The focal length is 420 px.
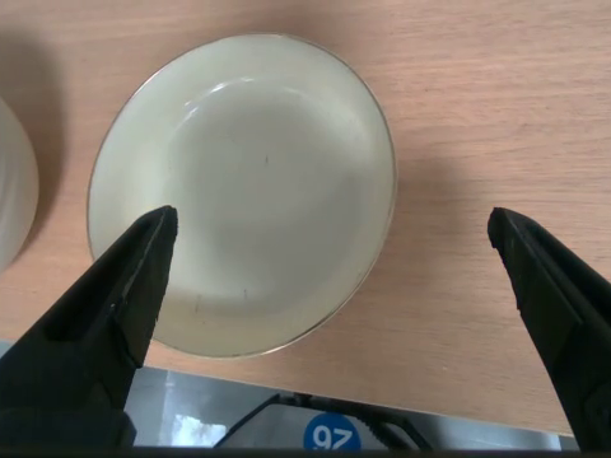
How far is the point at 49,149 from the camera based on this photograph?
28.1 cm

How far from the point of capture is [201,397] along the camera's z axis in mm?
997

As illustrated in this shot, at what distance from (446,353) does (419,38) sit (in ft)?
0.55

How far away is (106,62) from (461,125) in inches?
9.56

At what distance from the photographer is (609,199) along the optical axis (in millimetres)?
182

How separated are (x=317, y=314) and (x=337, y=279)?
0.064 ft

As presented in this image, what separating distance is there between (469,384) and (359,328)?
5.1 centimetres

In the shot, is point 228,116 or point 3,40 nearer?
point 228,116

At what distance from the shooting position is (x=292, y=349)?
7.78 inches

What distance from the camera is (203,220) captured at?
23.0 cm

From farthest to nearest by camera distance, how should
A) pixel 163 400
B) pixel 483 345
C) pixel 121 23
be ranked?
pixel 163 400 > pixel 121 23 > pixel 483 345

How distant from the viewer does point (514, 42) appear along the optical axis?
0.709ft

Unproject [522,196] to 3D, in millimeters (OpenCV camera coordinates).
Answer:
(100, -15, 192)

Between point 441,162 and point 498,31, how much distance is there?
0.08 m

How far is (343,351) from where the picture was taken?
0.628 ft

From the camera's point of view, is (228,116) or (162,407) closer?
(228,116)

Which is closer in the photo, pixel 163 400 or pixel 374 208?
pixel 374 208

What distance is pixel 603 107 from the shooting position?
194 millimetres

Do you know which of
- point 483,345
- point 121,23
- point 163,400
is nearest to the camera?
point 483,345

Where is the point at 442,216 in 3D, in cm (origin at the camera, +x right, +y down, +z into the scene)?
(6.5, -0.6, 19.9)

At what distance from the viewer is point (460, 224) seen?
195mm

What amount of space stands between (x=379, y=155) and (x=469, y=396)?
0.374 feet

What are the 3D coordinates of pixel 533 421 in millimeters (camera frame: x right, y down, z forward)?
(91, 77, 165)
